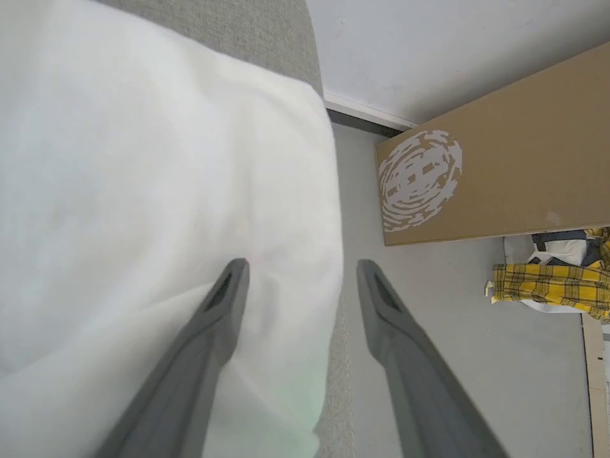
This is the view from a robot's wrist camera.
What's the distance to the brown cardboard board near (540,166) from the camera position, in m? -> Close to 0.472 meters.
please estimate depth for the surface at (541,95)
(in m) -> 0.467 meters, roughly.
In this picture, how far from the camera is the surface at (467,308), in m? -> I'd estimate 0.832 meters.
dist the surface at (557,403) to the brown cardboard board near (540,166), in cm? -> The distance is about 99.5 centimeters.
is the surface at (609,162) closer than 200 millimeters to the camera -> no
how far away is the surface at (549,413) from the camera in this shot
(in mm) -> Looks like 983 millimeters.
